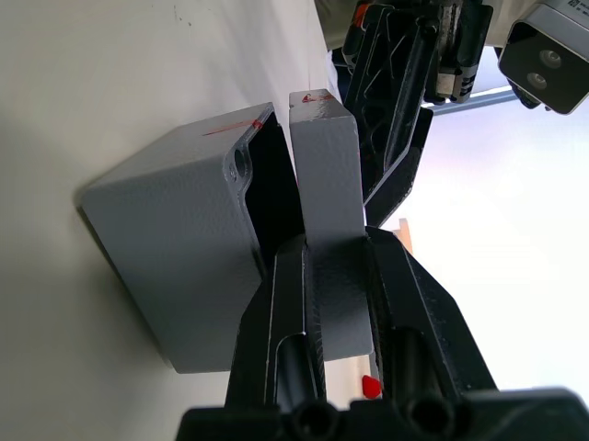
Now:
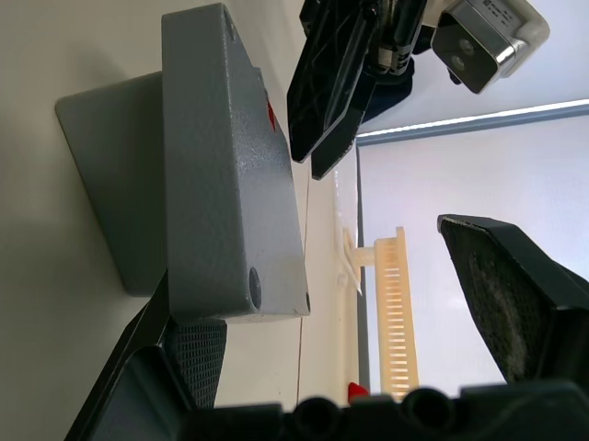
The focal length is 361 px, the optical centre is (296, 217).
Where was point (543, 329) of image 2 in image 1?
on the gripper
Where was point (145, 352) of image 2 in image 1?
on the gripper
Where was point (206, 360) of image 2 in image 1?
on the gripper
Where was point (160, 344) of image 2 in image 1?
on the gripper
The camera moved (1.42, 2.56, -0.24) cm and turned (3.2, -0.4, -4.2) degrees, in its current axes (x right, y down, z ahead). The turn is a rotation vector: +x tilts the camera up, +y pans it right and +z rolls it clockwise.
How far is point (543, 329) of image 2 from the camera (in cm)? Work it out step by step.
Match in image 1: it moves with the camera, so can't triangulate
Depth: about 6.1 cm
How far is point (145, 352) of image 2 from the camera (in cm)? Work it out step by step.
Match in image 1: it moves with the camera, so can't triangulate
Depth: about 6.1 cm
